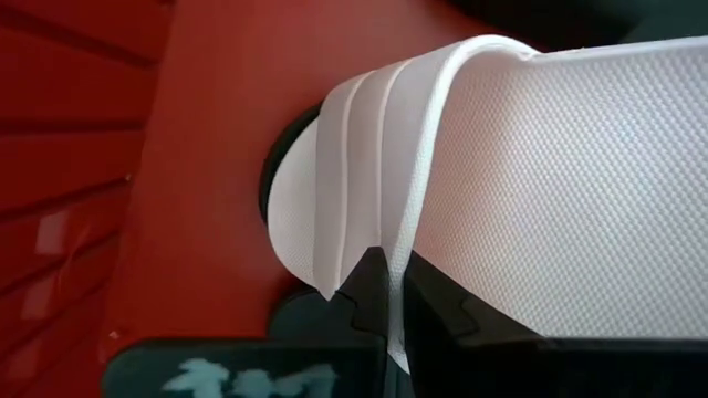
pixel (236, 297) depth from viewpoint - 22.1cm.
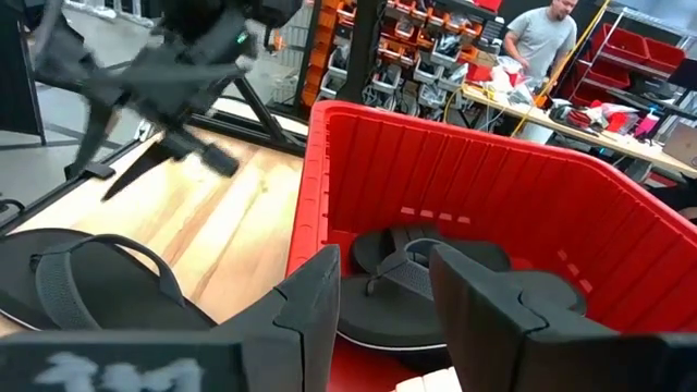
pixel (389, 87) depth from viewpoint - 254.5cm.
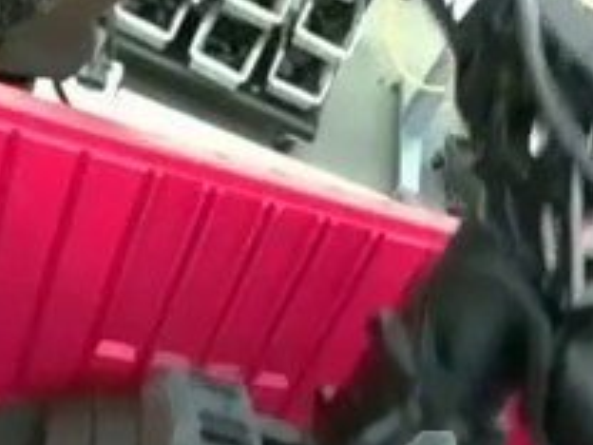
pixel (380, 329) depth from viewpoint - 35.2cm.
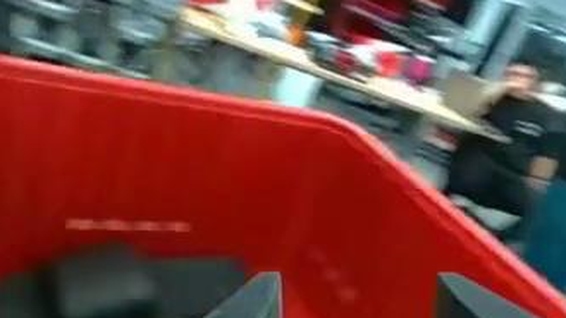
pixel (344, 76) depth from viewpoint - 280.4cm.
